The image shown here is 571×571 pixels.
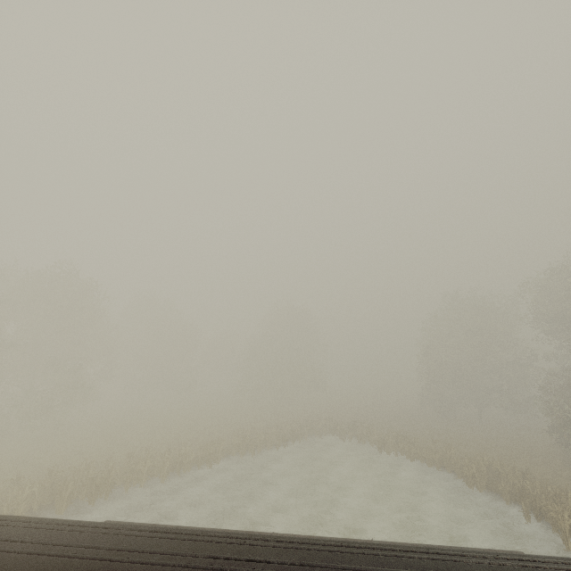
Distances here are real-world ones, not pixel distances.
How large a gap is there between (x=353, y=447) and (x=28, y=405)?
32098 millimetres

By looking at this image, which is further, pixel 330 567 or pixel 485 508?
pixel 485 508

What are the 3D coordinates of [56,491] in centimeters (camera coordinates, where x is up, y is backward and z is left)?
(-1246, -1730, 1386)

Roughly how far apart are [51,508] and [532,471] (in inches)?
1294

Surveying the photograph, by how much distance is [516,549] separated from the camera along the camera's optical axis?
14.2 metres

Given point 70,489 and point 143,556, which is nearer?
point 143,556

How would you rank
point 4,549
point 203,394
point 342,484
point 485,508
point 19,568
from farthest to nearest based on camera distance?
point 203,394, point 342,484, point 485,508, point 4,549, point 19,568

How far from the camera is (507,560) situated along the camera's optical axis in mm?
4582

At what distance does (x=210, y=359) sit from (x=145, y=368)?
15.9 meters

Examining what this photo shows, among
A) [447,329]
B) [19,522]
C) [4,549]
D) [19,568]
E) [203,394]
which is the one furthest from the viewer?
[203,394]

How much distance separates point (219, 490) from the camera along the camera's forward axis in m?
19.2

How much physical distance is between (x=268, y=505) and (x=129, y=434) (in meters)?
18.5

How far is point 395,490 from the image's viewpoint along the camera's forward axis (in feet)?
67.1

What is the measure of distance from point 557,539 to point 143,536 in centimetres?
2109

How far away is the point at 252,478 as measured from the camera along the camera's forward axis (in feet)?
69.5

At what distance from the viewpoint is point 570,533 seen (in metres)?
14.0

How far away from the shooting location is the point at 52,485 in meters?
16.8
